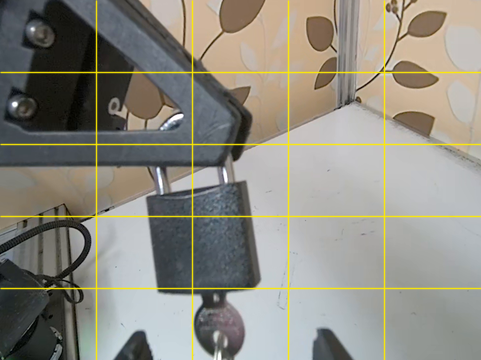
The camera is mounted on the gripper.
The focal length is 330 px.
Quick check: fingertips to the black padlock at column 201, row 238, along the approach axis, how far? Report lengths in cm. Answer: Looks like 1.3 cm.
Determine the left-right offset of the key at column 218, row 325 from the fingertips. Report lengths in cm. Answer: 0.3 cm to the left or so.
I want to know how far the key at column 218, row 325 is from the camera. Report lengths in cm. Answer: Around 9.9 cm.
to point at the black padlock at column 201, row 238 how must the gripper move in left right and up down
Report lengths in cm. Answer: Shift it 0.8 cm to the left and 2.7 cm up.
